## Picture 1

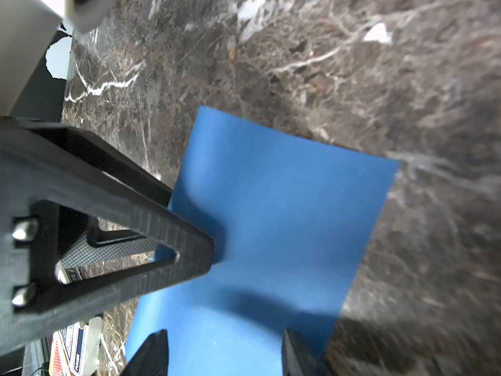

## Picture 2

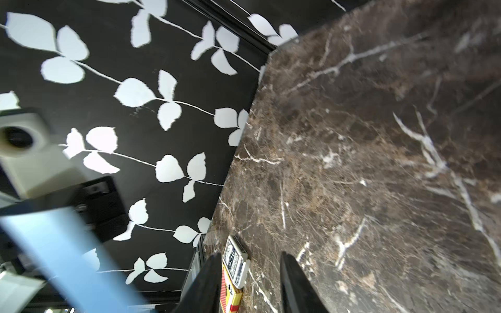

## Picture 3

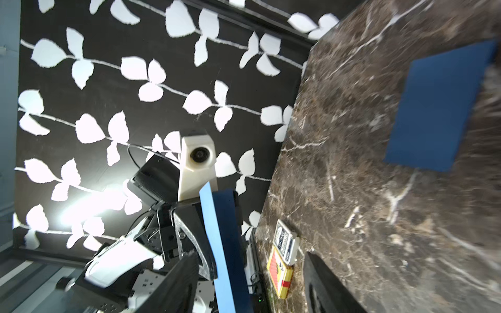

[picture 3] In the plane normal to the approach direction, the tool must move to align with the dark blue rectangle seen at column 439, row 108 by 20 cm to the right and 5 cm up.
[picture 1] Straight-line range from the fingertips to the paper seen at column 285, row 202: 6 cm.
